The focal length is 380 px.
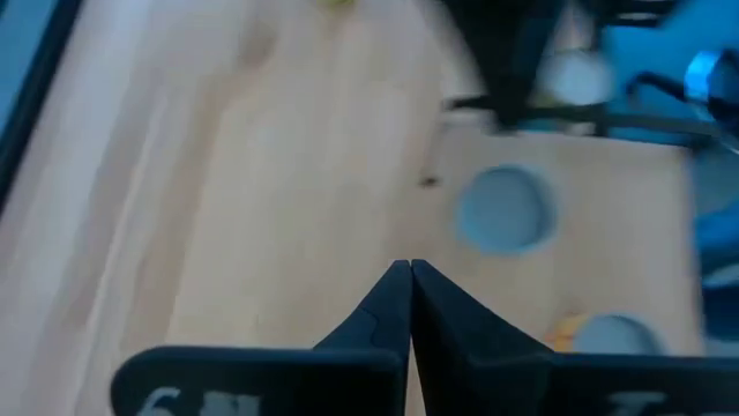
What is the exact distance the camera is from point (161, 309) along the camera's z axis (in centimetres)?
42.4

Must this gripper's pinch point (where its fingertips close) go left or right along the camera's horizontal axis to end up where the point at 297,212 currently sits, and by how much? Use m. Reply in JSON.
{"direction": "left", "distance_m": 0.101}

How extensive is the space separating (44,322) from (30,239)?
0.103m

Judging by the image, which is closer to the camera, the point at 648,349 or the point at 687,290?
the point at 648,349

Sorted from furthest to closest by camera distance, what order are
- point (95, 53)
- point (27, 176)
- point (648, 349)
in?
point (95, 53)
point (27, 176)
point (648, 349)

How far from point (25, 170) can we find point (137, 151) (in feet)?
0.464

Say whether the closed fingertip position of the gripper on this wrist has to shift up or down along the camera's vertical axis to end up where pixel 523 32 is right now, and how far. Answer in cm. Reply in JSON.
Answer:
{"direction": "up", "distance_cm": 9.6}

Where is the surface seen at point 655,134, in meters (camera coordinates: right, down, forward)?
(0.224, -0.061, 0.293)

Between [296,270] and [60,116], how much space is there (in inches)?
14.97

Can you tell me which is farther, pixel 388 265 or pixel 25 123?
pixel 25 123

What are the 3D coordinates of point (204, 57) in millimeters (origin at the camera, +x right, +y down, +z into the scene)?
(-230, -212, 507)

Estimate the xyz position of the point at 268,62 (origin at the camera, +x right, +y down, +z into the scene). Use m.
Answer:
(-0.141, -0.202, 0.504)

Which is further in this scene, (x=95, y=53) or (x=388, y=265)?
(x=95, y=53)

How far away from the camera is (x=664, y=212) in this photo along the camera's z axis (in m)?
0.294

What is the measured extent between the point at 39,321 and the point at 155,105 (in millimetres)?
289

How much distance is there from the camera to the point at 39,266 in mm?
437

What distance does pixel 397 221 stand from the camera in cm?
44.8

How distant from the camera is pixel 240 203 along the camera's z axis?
0.455 m

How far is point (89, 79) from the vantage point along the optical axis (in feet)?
1.640

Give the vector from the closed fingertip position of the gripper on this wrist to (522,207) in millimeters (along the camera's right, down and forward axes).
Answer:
(98, -22, 160)

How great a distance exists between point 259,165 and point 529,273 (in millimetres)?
336

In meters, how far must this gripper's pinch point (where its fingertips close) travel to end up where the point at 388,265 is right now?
0.329

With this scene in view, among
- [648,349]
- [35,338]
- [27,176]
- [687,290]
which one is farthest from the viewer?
[27,176]

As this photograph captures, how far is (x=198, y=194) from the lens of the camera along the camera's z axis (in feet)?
1.503

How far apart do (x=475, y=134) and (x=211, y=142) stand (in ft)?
1.103

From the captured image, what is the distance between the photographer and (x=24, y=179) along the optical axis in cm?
46.5

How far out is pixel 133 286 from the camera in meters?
0.431
